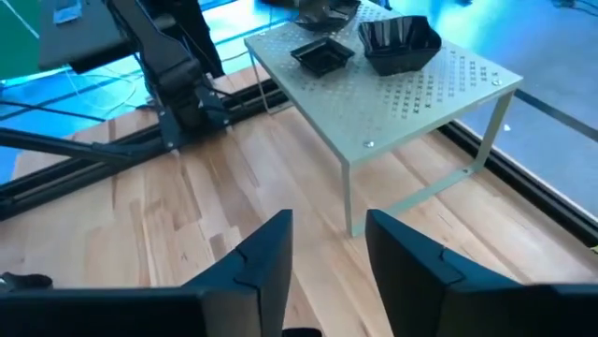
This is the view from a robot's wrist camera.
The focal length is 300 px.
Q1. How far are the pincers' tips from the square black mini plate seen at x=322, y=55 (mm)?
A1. 335

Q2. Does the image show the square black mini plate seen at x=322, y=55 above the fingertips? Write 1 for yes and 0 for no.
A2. 1

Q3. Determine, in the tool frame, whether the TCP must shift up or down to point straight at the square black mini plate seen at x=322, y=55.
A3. up

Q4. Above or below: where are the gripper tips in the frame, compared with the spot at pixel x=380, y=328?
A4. above

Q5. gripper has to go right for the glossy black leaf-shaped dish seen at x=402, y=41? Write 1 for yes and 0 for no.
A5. 1

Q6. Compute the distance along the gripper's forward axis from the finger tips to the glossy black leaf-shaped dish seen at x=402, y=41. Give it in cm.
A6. 31.5

